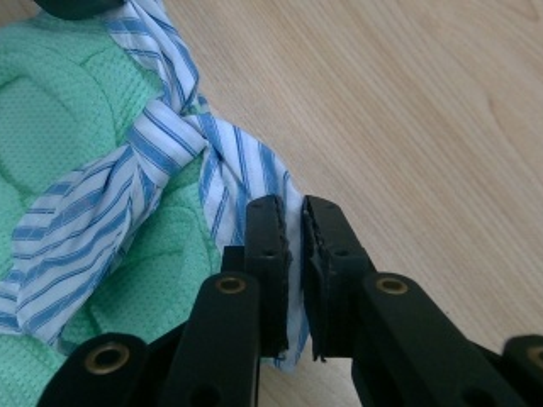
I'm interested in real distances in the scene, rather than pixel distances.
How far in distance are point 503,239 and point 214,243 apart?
11.8 cm

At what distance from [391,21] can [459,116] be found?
54 mm

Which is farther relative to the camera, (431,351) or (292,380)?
(292,380)

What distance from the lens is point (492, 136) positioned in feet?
0.527

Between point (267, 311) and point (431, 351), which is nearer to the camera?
point (431, 351)

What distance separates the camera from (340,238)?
0.080 metres

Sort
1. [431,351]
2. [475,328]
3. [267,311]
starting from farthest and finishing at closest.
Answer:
[475,328], [267,311], [431,351]

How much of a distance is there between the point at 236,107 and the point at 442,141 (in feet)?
0.289

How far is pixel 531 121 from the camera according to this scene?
16.4 cm

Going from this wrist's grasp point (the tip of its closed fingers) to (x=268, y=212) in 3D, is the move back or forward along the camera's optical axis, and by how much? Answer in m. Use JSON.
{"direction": "back", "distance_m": 0.026}

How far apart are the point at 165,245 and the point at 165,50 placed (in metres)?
0.058

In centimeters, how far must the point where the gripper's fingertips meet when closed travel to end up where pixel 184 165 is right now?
3.6

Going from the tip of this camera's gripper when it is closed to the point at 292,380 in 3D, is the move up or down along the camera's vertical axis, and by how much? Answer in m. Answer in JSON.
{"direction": "down", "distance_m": 0.057}

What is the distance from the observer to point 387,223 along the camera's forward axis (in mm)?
148

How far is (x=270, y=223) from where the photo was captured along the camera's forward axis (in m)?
0.084

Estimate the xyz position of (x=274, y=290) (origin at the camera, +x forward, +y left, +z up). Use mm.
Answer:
(75, 0, -18)

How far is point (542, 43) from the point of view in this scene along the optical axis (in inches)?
6.84

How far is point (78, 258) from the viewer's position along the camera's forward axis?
96mm

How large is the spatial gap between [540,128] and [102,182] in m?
0.178

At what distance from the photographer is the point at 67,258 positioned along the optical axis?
0.316 ft

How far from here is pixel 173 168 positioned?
0.324 ft

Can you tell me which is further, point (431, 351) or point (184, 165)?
point (184, 165)

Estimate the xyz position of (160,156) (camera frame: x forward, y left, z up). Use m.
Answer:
(0.097, 0.030, 0.012)

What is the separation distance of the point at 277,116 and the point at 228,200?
0.070 meters

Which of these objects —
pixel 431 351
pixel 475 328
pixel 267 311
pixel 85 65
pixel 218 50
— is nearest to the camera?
pixel 431 351

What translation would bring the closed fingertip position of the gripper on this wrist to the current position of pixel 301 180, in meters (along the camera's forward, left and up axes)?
(0.037, -0.007, 0.016)

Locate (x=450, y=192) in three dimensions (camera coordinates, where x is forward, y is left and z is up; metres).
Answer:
(0.153, -0.073, 0.005)
